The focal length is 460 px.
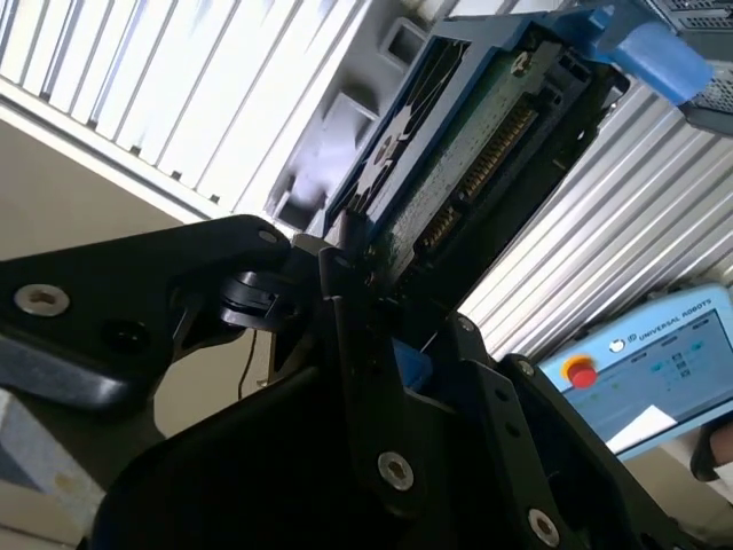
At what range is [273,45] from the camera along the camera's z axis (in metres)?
0.374

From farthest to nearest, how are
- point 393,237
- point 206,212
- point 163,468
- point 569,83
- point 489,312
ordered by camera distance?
point 489,312, point 206,212, point 393,237, point 569,83, point 163,468

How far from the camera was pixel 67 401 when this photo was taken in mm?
64

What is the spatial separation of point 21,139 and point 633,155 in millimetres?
1382

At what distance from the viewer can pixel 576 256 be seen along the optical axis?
474 millimetres

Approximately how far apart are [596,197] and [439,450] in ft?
1.407

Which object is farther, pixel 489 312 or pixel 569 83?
pixel 489 312

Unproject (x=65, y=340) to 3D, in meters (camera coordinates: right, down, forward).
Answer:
(-0.043, 0.010, 0.064)

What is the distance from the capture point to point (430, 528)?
0.219ft

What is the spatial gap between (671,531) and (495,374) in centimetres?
4.2

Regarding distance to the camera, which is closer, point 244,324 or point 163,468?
point 163,468

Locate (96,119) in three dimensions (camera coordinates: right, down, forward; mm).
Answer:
(-245, -140, 411)

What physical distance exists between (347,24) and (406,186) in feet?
0.932

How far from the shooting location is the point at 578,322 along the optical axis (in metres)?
0.519

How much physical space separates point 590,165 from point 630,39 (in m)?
0.375

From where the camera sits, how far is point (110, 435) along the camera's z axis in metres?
0.064

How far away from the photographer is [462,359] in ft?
0.359

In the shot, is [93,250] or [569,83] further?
[569,83]

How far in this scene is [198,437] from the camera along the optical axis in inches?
2.60

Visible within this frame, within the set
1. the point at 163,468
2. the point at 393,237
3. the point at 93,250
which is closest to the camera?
the point at 163,468

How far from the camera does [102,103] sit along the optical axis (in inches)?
15.85

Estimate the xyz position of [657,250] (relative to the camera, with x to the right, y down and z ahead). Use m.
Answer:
(0.307, -0.024, 0.470)

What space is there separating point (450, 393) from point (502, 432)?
2.1 cm
